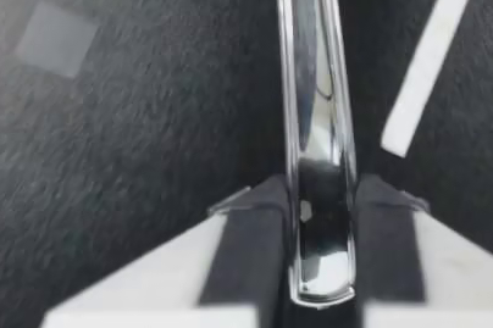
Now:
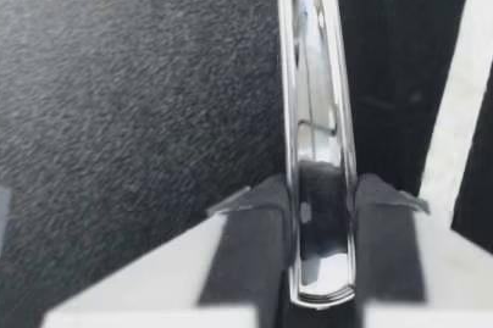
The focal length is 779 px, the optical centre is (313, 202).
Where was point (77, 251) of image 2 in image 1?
[145, 77]
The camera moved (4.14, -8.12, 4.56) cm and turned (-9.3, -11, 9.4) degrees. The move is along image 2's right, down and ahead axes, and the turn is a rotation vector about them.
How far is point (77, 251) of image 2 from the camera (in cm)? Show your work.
Same point in image 1: (145, 77)
Lens distortion: small
Corrected for the turn = (145, 77) rotated by (9.3, 11, -9.4) degrees = (265, -34)
Disparity in y = -34 − 251 = -285 px
Pixels from centre = -34 − 202 = -236 px
Depth = (focal length × move down − pixels from centre × move ahead) ÷ disparity = (779 × (-8.12) − (-236) × 4.56) ÷ (-285) = (-6325.48 − (-1076.16)) ÷ (-285) = -5249.32 ÷ (-285) = 18.4 cm
